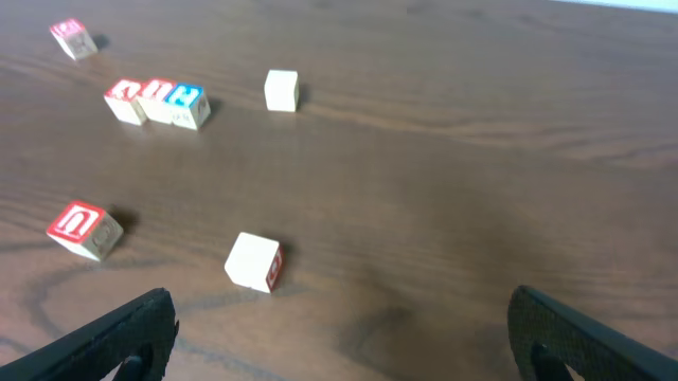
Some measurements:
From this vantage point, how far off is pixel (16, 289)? Close to 0.253 m.
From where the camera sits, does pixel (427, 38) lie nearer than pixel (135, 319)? no
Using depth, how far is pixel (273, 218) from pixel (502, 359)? Around 0.199 m.
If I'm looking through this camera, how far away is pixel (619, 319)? Looks like 0.250 m.
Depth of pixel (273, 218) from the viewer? I'd say 0.293 m.
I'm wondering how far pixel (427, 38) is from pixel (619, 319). Best guess: 0.373 m.
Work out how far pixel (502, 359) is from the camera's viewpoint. I'd say 0.232 m.
